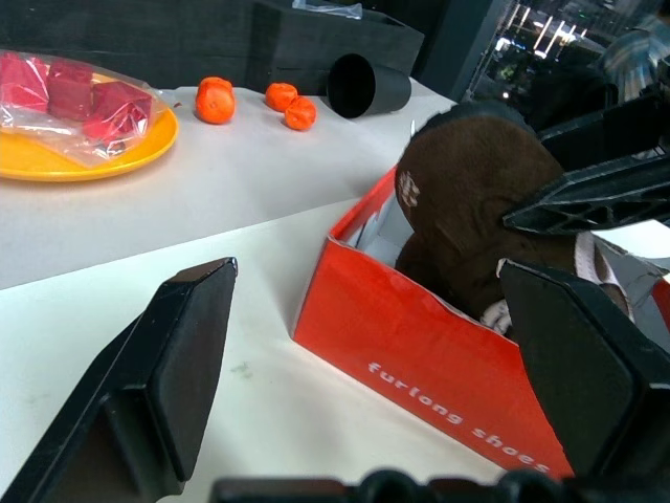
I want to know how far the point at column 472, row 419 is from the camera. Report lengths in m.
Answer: 0.19 m
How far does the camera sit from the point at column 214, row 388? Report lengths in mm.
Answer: 85 mm
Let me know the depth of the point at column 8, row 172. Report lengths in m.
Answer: 0.26 m
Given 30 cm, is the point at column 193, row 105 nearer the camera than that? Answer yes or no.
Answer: no
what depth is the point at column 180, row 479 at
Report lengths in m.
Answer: 0.07 m
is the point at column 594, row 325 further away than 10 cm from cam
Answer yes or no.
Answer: no
